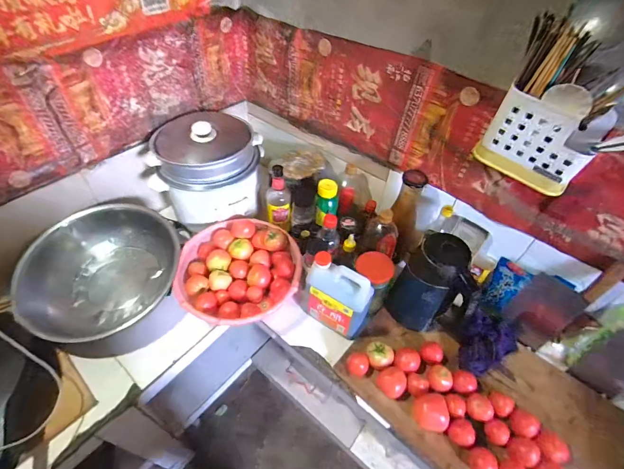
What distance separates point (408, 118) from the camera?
2.691 feet

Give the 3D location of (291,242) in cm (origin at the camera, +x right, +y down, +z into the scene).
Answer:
(-5.8, 2.2, 92.2)

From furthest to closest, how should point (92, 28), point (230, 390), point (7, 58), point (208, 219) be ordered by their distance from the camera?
1. point (230, 390)
2. point (208, 219)
3. point (92, 28)
4. point (7, 58)

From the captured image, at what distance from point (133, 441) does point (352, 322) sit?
91.3 cm

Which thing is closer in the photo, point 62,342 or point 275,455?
point 62,342

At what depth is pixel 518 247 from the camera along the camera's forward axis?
0.821 m

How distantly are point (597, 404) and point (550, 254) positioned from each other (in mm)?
391

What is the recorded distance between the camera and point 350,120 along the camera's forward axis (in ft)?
3.105

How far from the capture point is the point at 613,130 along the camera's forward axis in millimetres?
572

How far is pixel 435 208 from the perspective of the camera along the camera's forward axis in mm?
905

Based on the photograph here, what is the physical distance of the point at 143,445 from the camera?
1129 millimetres

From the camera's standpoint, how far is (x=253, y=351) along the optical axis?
3.989 feet

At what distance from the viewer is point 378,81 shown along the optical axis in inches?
32.37

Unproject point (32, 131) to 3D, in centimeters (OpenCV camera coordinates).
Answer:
(-64.1, -23.5, 75.1)

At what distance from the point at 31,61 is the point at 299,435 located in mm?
1403

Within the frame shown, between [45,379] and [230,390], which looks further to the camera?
[230,390]

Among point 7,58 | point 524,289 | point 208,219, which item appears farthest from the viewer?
point 208,219

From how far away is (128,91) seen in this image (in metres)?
0.867

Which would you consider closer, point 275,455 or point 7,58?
point 7,58

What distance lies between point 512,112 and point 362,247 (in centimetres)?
46.2

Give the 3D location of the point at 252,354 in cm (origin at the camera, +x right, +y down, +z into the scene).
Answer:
(-21.8, 44.3, 121.4)

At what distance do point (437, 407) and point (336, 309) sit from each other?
29.7cm

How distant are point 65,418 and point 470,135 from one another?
1.085 meters
